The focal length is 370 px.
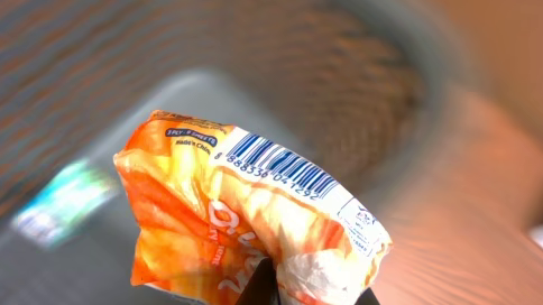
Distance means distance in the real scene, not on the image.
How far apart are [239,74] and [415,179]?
0.952 ft

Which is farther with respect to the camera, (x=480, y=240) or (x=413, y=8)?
(x=413, y=8)

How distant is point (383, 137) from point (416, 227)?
137 millimetres

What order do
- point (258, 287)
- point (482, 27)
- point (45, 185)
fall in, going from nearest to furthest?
point (258, 287), point (45, 185), point (482, 27)

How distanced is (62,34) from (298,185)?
0.30m

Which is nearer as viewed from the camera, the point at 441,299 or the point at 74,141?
the point at 74,141

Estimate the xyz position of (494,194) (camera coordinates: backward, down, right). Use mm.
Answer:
(-518, 64, 336)

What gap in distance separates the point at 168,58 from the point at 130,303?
27.4cm

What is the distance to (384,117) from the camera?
0.54 meters

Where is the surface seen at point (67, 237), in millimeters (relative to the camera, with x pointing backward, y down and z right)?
(-406, 90, -214)

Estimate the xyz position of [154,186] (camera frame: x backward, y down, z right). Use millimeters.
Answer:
(-96, 9, -29)

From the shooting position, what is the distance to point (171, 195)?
0.308 ft

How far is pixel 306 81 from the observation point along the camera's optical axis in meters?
0.54

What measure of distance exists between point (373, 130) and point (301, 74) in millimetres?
136

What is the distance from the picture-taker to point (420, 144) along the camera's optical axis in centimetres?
53.1

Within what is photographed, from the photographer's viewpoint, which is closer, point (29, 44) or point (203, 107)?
point (29, 44)

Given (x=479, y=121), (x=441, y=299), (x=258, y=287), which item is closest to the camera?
(x=258, y=287)

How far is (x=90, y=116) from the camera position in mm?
400

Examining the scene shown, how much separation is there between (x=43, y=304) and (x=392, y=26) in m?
0.60

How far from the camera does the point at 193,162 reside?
0.09m

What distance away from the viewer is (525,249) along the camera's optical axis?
496mm

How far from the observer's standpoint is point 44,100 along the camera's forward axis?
0.34 metres

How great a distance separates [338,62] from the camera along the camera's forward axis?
0.56 metres
